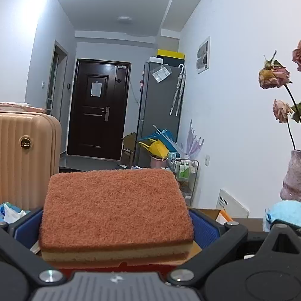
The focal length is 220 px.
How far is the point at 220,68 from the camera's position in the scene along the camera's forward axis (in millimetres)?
1762

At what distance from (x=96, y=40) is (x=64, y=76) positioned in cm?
119.0

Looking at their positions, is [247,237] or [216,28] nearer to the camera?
[247,237]

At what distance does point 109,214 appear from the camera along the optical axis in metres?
0.129

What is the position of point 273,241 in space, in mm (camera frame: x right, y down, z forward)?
(53, 37, 78)

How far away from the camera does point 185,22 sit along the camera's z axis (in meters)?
3.042

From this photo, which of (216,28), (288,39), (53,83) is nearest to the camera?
(288,39)

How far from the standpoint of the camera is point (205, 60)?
2.096m

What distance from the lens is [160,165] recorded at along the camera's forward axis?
265.6cm

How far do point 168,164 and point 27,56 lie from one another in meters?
2.097

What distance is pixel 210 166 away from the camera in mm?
1828

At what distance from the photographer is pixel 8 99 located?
229.9cm

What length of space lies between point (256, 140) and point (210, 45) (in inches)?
49.65

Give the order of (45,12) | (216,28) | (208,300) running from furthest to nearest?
(45,12) > (216,28) > (208,300)

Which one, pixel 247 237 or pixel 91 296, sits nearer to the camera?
pixel 91 296

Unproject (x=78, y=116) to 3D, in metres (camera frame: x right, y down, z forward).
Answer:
(-1.506, -0.727, 4.566)

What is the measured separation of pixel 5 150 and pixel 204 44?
224.7 cm

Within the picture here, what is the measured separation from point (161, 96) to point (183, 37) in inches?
43.47

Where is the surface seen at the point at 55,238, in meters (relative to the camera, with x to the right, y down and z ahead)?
(-0.052, 0.049, 0.110)

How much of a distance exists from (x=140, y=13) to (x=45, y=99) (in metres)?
2.075

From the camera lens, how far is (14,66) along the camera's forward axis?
2.252 metres

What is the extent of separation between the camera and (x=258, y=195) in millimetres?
1095

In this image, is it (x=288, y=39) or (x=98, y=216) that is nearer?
(x=98, y=216)
